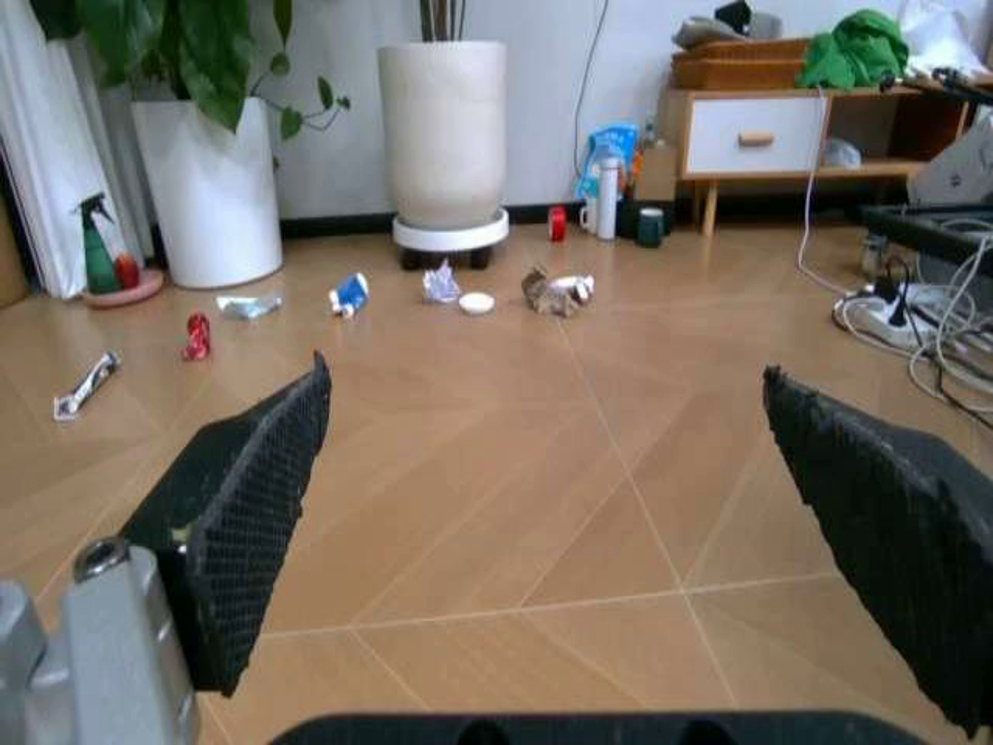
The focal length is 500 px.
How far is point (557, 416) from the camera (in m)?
0.93
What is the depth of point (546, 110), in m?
1.97
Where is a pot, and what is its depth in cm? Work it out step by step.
Location: (444, 132)
Edges: (387, 135), (505, 135)
Size in pixels = 505 − 387 = 118 px
Physical size ≈ 36.8 cm
Distance from the camera = focal length × physical size / size in pixels = 500 × 36.8 / 118 = 155.9 cm
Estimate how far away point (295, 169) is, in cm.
198.0
